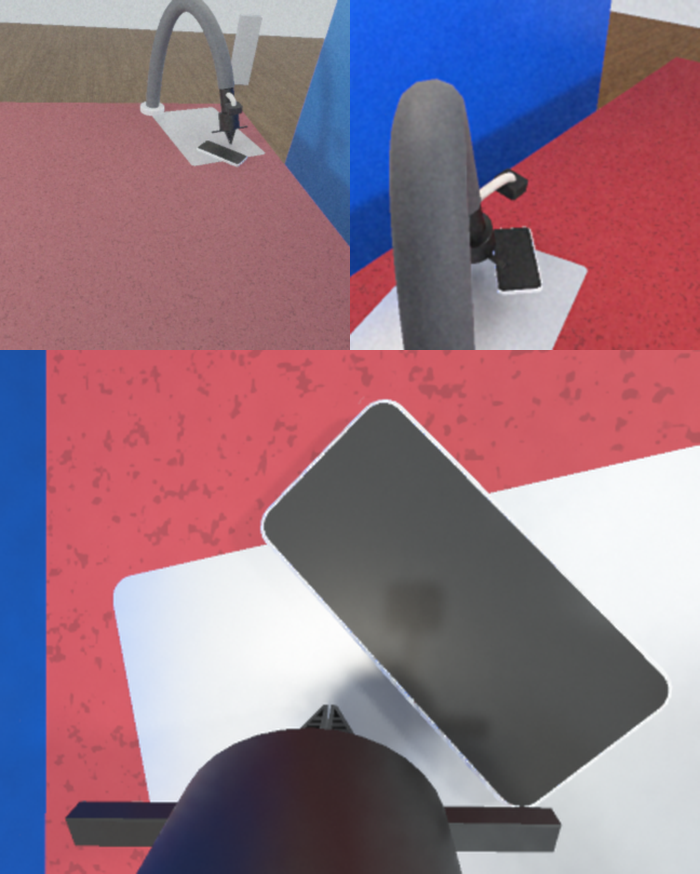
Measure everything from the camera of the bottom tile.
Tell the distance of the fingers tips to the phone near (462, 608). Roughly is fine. Approximately 7 cm
